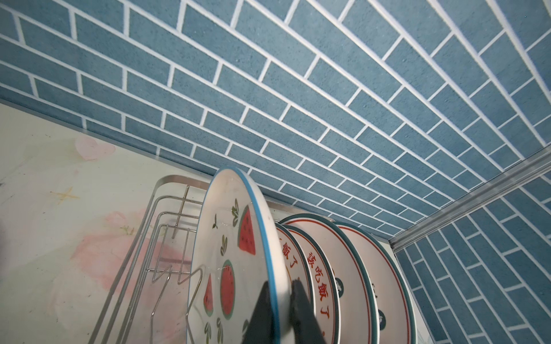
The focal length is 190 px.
What's the camera depth reading for the spot at (x=296, y=269)?
[A] 4.3 centimetres
[B] 20.0 centimetres
[C] 9.2 centimetres
[D] 2.0 centimetres
[B]

Which is nearer to the camera, would you say: the spot at (x=210, y=128) or the spot at (x=465, y=240)?
[A] the spot at (x=210, y=128)
[B] the spot at (x=465, y=240)
[A]

the spot at (x=405, y=248) or the spot at (x=81, y=203) nearer to camera
[A] the spot at (x=405, y=248)
[B] the spot at (x=81, y=203)
[B]

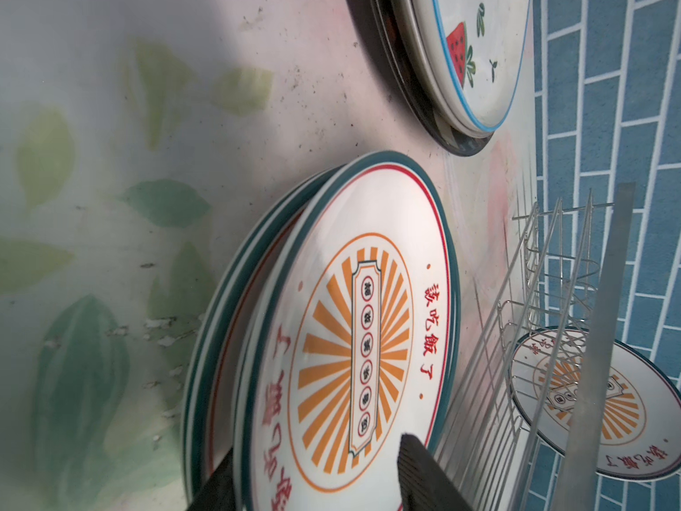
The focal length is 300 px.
What's the camera depth reading for the spot at (x=402, y=406)?
[A] 47.2 centimetres
[B] 18.3 centimetres
[C] 29.3 centimetres
[B]

Which is nearer to the camera, would you say: the spot at (x=653, y=46) or the spot at (x=515, y=10)?
[A] the spot at (x=515, y=10)
[B] the spot at (x=653, y=46)
[A]

the spot at (x=643, y=287) or the spot at (x=251, y=290) nearer to camera
[A] the spot at (x=643, y=287)
[B] the spot at (x=251, y=290)
[B]

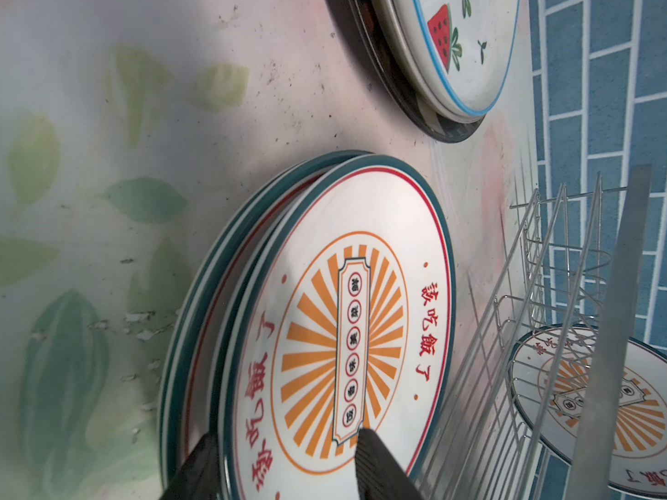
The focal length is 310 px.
What's the camera depth reading for the spot at (x=171, y=177)?
[A] 3.3 centimetres
[B] 10.9 centimetres
[C] 6.0 centimetres
[B]

Which is nearer to the camera, would you say: the spot at (x=401, y=274) or the spot at (x=345, y=226)?
[A] the spot at (x=345, y=226)
[B] the spot at (x=401, y=274)
[A]

the spot at (x=341, y=372) or the spot at (x=151, y=334) nearer to camera
[A] the spot at (x=341, y=372)
[B] the spot at (x=151, y=334)
[B]

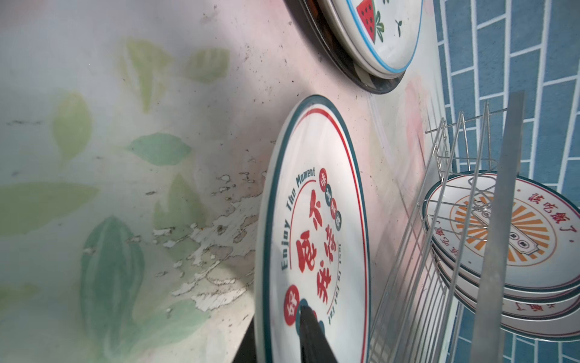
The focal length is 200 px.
What's the camera depth reading for the spot at (x=439, y=81)?
[A] 25.1 centimetres
[B] 65.5 centimetres
[C] 40.6 centimetres
[C]

Which is nearer to the camera, would you say: the spot at (x=255, y=319) or the spot at (x=137, y=117)?
[A] the spot at (x=255, y=319)
[B] the spot at (x=137, y=117)
[A]

the spot at (x=462, y=25) or the spot at (x=307, y=276) nearer to camera
[A] the spot at (x=307, y=276)
[B] the spot at (x=462, y=25)
[A]

